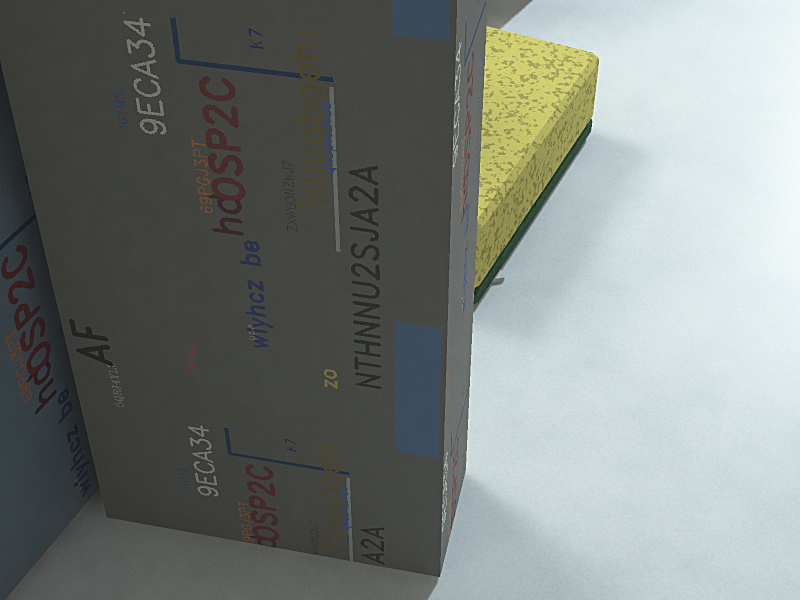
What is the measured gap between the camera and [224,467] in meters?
0.34

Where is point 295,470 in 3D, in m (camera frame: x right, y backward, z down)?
(-0.026, -0.334, 0.042)

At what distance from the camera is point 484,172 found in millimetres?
423

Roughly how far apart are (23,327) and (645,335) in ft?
0.63

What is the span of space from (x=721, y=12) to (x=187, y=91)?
0.35m

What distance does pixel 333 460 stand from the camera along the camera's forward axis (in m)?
0.33

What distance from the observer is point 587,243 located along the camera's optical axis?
1.478 feet

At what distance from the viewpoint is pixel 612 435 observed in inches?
15.24

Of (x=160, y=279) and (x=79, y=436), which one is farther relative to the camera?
(x=79, y=436)

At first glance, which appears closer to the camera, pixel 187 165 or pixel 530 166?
pixel 187 165

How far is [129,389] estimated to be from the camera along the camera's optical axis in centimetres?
32.7

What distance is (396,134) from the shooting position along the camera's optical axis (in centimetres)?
25.9

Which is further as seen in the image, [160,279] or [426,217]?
[160,279]

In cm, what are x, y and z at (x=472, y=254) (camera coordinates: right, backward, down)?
(1.7, -31.7, -1.1)

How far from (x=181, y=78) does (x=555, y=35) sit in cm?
31.1

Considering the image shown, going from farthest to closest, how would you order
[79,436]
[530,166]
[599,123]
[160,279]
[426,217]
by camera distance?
[599,123] → [530,166] → [79,436] → [160,279] → [426,217]

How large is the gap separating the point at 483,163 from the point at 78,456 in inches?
6.14

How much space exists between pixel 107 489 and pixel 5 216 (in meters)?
0.09

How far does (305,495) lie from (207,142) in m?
0.11

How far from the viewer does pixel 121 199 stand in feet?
0.94

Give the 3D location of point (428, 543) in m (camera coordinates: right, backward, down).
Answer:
(0.007, -0.342, 0.061)

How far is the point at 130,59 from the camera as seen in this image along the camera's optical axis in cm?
26.1

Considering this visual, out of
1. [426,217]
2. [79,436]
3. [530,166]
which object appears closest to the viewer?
[426,217]
